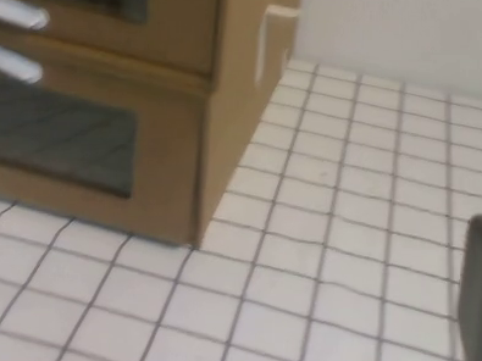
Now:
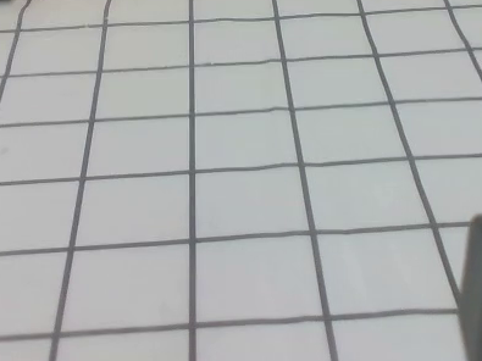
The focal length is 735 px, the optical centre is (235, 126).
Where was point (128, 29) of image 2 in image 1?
[259, 309]
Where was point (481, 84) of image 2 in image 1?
out of view
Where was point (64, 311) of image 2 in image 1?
out of view
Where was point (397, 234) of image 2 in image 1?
out of view
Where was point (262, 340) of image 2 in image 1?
out of view
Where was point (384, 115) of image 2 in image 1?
out of view
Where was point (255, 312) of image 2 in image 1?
out of view
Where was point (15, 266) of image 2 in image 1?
out of view
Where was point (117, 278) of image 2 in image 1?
out of view
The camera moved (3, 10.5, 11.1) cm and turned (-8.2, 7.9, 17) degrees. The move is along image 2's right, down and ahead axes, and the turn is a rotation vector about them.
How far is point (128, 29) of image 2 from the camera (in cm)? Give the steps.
Match in image 1: (259, 309)
Lens distortion: small
Corrected for the turn = (259, 309) rotated by (8.2, -7.9, -17) degrees = (195, 202)
Shift in y = 202 - 29 = 173 px
Pixels from centre = 202 - 126 = 76 px
Depth = (focal length * move down - pixels from centre * move ahead) / shift = (735 * 10.5 - 76 * 11.1) / 173 = (7717.5 - 843.6) / 173 = 6873.9 / 173 = 39.7 cm
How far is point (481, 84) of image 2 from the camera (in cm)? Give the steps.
Match in image 1: out of view, so can't triangulate
Depth by eye ~ 35.2 cm
